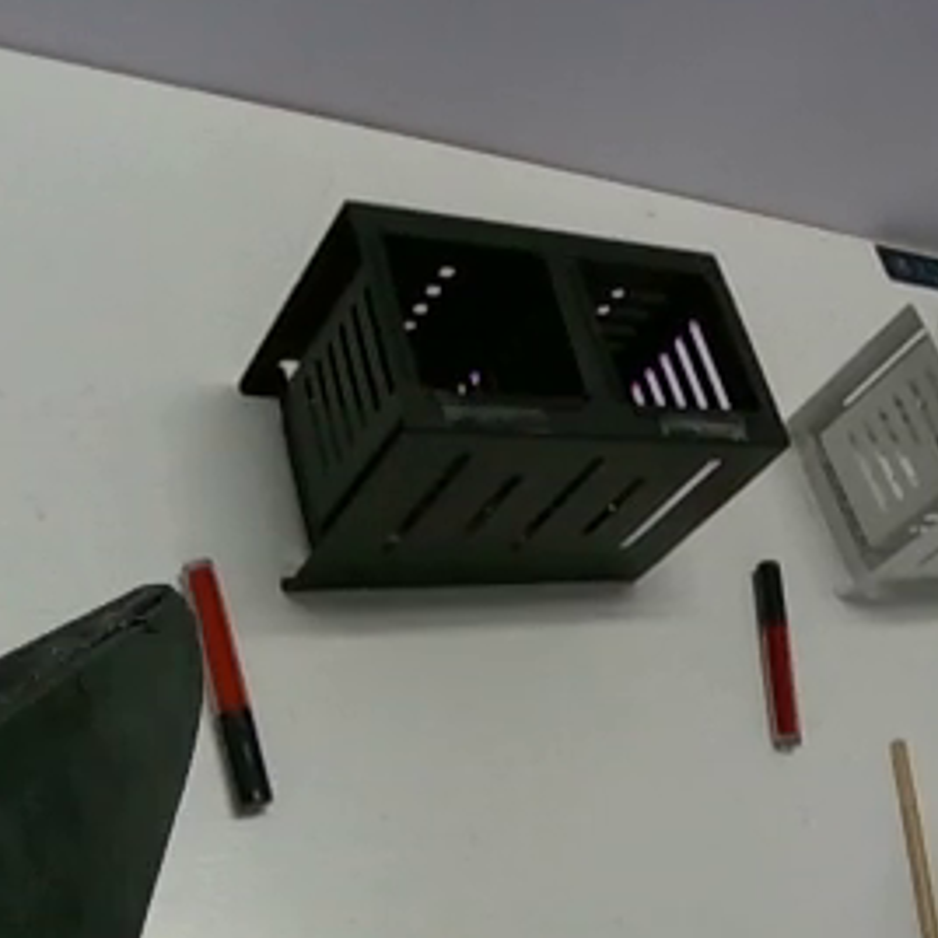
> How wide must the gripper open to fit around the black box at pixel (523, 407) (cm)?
21.6 centimetres.
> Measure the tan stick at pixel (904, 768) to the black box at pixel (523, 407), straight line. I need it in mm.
322 millimetres.
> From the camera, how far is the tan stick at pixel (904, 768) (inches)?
28.2 inches.
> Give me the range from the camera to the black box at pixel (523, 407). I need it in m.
0.525 metres.
